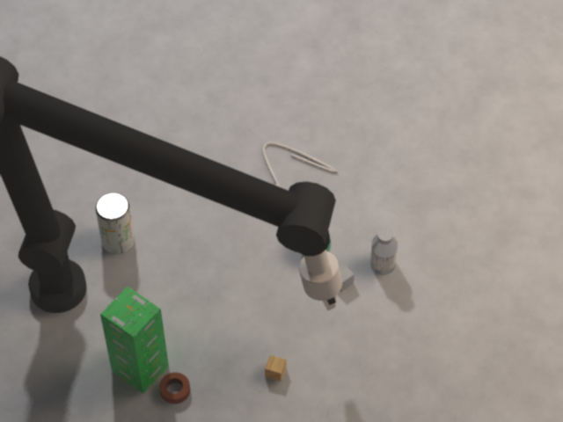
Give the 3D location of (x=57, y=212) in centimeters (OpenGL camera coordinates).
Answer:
(-41.4, -0.2, -288.5)

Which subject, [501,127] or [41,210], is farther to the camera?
[501,127]

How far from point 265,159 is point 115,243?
0.372 meters

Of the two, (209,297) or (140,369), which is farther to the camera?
(209,297)

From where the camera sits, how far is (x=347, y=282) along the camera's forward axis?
301.9 centimetres

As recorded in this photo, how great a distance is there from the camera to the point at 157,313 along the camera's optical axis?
2.763 meters

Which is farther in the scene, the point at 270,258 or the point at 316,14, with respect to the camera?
the point at 316,14

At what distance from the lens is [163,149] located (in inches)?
101.09

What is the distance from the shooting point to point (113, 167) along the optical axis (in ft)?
10.515

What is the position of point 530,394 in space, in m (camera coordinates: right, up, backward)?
(0.463, -0.340, -2.896)

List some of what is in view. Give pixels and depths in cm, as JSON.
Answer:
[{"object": "bottle", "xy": [383, 252], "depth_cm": 298.7}]

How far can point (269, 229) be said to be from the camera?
3.113 meters

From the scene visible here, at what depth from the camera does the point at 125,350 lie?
2805 millimetres

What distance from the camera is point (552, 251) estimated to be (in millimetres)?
3076

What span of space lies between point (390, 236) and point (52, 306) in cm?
65.8

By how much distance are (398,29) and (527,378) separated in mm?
891

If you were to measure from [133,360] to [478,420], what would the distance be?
0.642 m

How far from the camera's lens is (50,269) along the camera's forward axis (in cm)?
288.6
